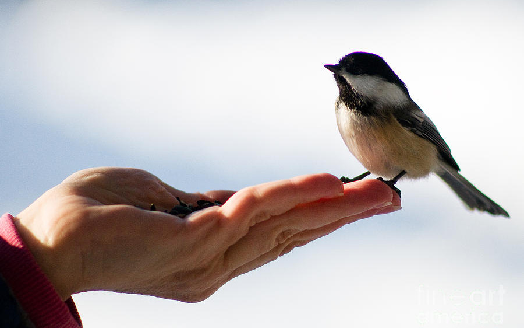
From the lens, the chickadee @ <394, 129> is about 14.0 inches away.
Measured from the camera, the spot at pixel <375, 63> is 14.7 inches away.
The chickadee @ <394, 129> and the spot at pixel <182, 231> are 5.3 inches apart.
